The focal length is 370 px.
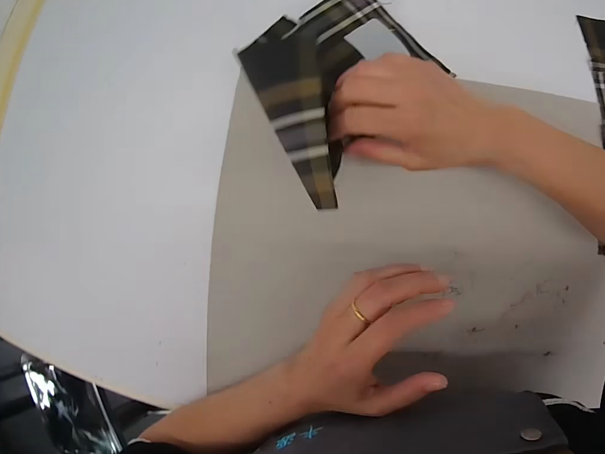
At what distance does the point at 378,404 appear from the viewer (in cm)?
22.8

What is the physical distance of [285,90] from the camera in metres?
0.262

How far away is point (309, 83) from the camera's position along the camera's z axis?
0.251 meters

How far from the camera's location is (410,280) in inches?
8.90

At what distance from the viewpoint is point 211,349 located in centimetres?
35.3

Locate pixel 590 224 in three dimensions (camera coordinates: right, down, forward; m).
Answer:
(0.238, 0.004, 0.235)

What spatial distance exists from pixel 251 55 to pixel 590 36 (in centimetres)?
41.5

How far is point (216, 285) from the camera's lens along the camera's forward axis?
0.352 metres

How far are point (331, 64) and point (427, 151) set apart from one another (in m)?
0.125

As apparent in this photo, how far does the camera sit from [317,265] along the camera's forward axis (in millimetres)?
328

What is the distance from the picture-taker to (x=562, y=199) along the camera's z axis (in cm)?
23.8

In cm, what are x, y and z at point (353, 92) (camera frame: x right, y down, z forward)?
(3.5, -9.6, 24.9)

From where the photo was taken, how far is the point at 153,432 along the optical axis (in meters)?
0.303

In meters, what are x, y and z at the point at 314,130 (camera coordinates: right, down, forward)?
(0.008, -0.067, 0.251)
